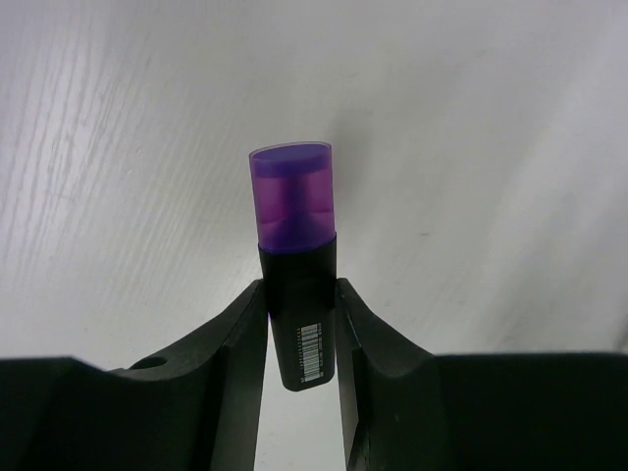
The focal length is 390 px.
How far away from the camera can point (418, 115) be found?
7.23 inches

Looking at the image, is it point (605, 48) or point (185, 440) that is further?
point (605, 48)

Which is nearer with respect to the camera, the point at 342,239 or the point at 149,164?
the point at 149,164

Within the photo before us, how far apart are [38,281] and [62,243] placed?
2.3cm

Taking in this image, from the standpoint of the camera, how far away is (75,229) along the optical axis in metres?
0.179

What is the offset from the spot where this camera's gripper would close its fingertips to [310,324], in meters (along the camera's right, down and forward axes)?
(0.003, 0.013, -0.004)

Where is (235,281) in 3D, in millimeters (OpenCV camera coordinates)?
(-41, 22, 199)

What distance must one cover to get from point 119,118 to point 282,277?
0.342 feet

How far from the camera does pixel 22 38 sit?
0.152 m

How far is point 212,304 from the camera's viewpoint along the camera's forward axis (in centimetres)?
20.2

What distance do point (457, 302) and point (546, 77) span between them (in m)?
0.125

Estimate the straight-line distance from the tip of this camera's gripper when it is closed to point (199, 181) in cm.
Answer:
7.4

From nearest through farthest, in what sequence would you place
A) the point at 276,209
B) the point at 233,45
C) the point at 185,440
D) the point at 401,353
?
the point at 185,440 → the point at 401,353 → the point at 276,209 → the point at 233,45

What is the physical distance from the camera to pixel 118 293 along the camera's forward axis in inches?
7.58

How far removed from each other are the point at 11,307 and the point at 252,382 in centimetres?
15.8

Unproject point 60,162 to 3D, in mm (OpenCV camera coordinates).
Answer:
(-112, -33, 169)

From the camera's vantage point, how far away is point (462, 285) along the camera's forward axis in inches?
8.64

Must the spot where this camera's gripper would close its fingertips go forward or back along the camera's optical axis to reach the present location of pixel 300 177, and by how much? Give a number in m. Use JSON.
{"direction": "back", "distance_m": 0.032}

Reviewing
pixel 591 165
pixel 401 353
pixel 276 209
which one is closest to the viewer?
pixel 401 353

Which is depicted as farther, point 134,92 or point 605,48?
point 605,48

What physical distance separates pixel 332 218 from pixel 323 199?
0.010 m

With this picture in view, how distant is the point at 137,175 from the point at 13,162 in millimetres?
51

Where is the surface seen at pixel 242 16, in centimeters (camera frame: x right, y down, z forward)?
(-3.0, -9.2, 16.0)

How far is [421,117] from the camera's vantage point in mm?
184

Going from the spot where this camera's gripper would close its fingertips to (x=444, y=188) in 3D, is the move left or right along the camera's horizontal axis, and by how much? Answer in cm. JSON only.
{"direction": "right", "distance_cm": 7.1}

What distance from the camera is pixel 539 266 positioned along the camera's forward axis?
0.729ft

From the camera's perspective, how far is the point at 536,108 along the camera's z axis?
0.625 ft
